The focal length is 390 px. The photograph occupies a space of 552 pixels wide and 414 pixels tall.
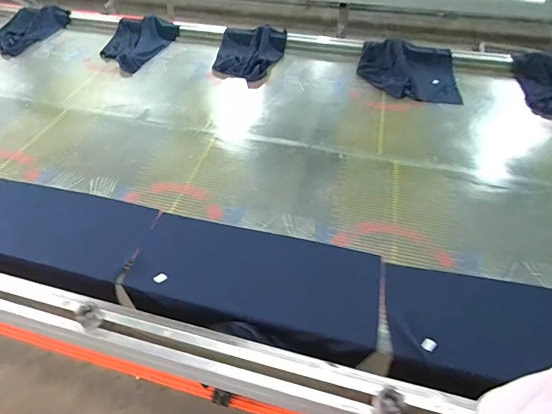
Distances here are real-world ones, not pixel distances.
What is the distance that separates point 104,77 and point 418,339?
1241mm

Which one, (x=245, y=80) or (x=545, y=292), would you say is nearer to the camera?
(x=545, y=292)

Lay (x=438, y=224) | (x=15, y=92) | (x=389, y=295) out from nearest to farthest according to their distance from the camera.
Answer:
1. (x=389, y=295)
2. (x=438, y=224)
3. (x=15, y=92)

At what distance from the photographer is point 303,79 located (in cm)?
136.0

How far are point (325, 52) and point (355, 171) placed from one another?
2.189 feet

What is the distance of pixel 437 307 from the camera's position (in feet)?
2.468

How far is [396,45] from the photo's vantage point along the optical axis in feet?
4.500

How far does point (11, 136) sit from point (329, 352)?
1069 mm

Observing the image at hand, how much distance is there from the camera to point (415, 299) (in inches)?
29.82

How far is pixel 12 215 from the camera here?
0.860m

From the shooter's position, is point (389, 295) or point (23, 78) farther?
point (23, 78)

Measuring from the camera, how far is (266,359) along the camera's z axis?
631 millimetres

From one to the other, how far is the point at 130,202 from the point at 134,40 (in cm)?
86.9

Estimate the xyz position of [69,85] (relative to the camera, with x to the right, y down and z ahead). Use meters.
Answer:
(-0.705, -0.416, 1.273)

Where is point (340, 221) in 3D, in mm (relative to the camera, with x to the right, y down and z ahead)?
(142, 31, 883)

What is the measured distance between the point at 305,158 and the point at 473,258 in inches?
17.76

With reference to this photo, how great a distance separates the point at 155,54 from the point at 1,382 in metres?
1.316

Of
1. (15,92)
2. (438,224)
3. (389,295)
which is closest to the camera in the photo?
(389,295)

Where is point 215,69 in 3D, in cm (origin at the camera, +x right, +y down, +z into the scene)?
(-21.2, -47.2, 132.3)

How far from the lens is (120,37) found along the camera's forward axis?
147.4cm

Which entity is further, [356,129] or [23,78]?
[23,78]

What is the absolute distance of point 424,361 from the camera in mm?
679

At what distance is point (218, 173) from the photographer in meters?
0.971
